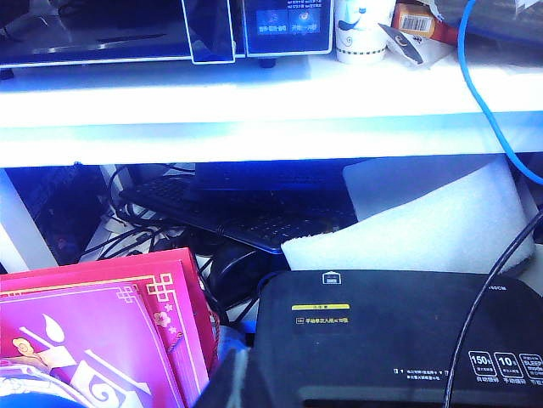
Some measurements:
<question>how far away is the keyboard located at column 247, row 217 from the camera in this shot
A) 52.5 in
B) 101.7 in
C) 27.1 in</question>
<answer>C</answer>
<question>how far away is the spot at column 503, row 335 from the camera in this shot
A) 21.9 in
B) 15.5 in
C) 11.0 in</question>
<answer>B</answer>
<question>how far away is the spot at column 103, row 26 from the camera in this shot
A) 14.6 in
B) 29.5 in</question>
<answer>A</answer>
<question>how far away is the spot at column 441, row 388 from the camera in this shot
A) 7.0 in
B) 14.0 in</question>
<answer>B</answer>
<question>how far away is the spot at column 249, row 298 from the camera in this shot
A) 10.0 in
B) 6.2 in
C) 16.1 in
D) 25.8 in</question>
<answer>D</answer>
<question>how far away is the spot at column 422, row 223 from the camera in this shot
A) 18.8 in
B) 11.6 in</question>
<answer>A</answer>
